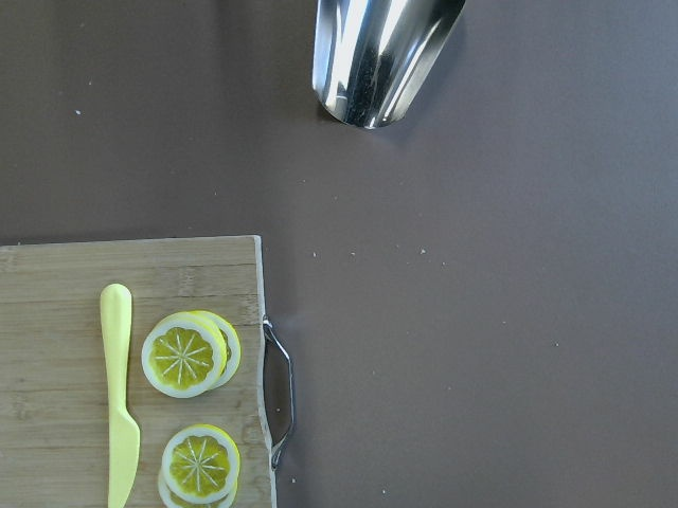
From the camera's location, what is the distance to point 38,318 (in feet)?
1.192

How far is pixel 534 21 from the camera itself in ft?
1.157

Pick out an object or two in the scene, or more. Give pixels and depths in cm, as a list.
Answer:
- knife [119, 402]: 35.9 cm
- metal scoop [377, 53]: 33.7 cm

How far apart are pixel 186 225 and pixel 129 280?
0.057 m

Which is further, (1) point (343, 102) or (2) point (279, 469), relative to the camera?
(2) point (279, 469)

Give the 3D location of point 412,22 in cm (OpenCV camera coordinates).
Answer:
(4.9, -15.4, 32.9)

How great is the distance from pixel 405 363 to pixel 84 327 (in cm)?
24.1

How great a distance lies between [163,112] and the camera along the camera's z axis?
1.200ft

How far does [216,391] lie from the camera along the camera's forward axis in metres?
0.363

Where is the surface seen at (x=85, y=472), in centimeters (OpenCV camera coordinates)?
(-19.3, 16.7, 37.0)

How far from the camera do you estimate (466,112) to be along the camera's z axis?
359 millimetres

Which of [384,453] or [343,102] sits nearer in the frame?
[343,102]

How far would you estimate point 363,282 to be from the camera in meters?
0.370

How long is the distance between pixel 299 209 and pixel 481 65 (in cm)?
16.9

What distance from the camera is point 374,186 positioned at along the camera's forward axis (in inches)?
14.37

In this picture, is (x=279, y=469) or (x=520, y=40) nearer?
(x=520, y=40)

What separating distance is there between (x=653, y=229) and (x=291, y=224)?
267 mm

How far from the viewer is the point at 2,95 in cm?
36.8
